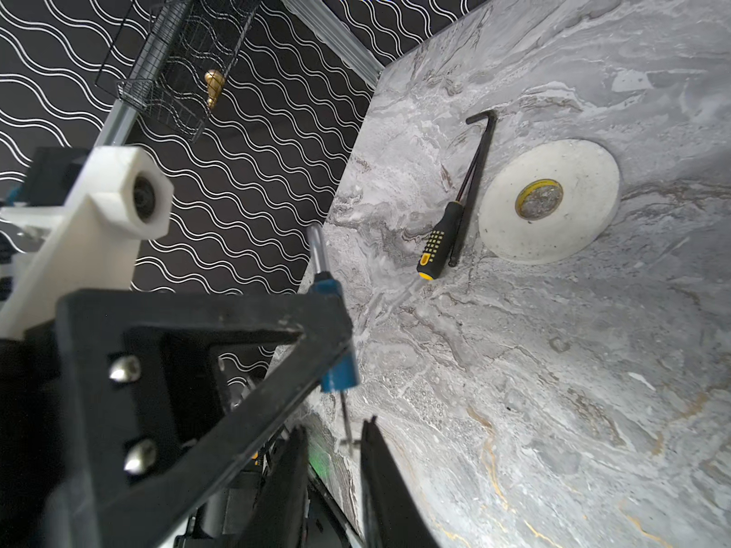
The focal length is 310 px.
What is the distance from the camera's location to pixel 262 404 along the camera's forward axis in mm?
84

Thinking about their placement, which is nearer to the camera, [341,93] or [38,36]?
[38,36]

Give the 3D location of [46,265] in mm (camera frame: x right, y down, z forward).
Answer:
(-109, -3, 94)

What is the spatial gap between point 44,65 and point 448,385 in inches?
26.88

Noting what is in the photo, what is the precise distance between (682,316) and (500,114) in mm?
275

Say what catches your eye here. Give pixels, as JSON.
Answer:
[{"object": "key", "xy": [346, 420]}]

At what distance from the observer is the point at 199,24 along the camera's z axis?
1.682 feet

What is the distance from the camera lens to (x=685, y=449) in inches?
8.11

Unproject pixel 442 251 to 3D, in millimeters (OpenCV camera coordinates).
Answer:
(86, -25, 364)

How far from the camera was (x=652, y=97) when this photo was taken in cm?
28.2

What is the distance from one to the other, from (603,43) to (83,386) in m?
0.472

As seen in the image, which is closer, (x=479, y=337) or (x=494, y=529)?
(x=494, y=529)

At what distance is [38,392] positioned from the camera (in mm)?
68

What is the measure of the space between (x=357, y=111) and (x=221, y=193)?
1.265ft

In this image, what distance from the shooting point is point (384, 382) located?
0.383 metres

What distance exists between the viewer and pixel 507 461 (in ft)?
0.871

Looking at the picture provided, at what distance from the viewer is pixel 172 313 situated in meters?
0.084

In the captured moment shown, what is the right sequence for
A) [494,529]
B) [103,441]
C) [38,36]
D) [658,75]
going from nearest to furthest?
[103,441]
[494,529]
[658,75]
[38,36]
